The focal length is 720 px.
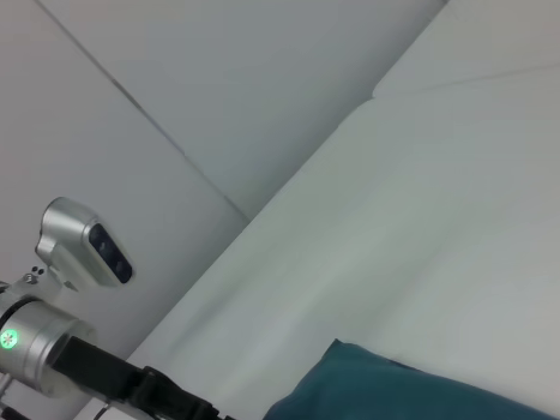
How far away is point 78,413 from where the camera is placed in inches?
33.52

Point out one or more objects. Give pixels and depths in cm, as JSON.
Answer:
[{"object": "lit green indicator", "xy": [5, 336], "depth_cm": 50.8}]

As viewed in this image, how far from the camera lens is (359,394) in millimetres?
452

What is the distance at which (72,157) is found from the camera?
85.2 centimetres

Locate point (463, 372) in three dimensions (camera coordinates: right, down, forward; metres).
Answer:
(0.109, 0.097, 0.432)

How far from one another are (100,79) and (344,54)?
1.063 feet

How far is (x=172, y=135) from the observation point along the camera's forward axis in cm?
90.0

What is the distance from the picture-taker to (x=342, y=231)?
27.48 inches

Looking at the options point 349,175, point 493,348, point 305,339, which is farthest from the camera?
point 349,175

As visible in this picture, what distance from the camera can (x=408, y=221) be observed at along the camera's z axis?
0.619 metres

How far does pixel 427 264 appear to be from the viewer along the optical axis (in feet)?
1.795

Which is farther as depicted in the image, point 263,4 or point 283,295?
point 263,4

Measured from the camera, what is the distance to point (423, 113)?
2.525 ft

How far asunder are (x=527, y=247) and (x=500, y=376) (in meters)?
0.105

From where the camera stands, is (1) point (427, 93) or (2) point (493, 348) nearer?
(2) point (493, 348)

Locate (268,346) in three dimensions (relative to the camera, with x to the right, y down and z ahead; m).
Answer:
(-0.010, 0.119, 0.630)

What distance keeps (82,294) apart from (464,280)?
52.1 cm

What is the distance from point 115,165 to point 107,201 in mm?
45
